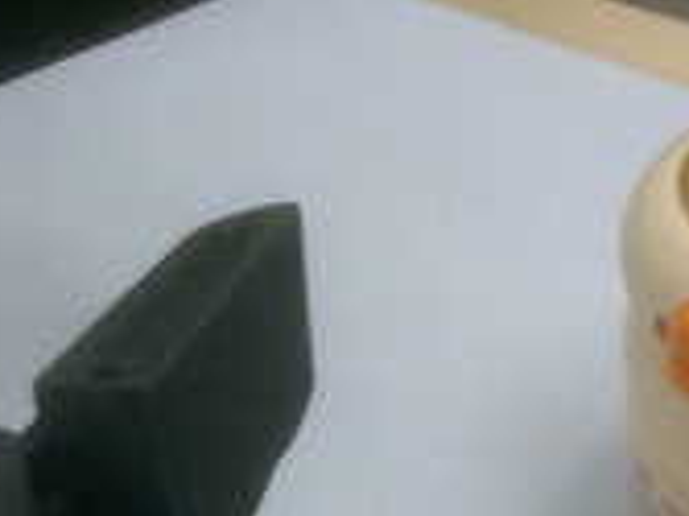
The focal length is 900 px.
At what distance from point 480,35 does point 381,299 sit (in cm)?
21.4

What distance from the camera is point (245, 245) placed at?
0.090m

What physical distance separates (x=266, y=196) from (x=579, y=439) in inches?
7.50

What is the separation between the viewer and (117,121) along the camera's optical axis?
18.97 inches

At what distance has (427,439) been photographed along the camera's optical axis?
0.284 meters

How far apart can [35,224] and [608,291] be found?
0.821ft

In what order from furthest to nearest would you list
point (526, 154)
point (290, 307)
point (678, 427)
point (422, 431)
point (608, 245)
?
point (526, 154) > point (608, 245) > point (422, 431) > point (678, 427) > point (290, 307)

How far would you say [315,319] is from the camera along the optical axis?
1.110ft

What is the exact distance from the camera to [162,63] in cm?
52.4

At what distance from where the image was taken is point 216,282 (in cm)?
8.3

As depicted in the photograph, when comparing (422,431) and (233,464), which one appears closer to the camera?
(233,464)

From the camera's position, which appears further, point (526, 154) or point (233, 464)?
point (526, 154)

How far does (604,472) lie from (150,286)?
0.206 meters

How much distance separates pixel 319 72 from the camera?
1.593ft

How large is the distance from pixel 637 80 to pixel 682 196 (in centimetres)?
22.5

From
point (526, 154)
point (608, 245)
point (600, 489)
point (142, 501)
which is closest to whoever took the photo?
point (142, 501)

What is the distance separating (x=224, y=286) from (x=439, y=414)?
21.6 centimetres

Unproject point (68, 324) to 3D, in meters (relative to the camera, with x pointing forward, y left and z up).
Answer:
(0.366, 0.099, -0.024)

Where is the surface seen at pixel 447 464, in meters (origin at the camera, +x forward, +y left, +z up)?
(0.275, -0.032, -0.062)

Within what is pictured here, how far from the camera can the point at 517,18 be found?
0.533 m

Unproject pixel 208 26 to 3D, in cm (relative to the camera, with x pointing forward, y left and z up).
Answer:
(55.4, 7.8, 13.8)

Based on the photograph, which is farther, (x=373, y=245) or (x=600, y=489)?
(x=373, y=245)

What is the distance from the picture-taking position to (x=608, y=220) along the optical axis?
13.56 inches
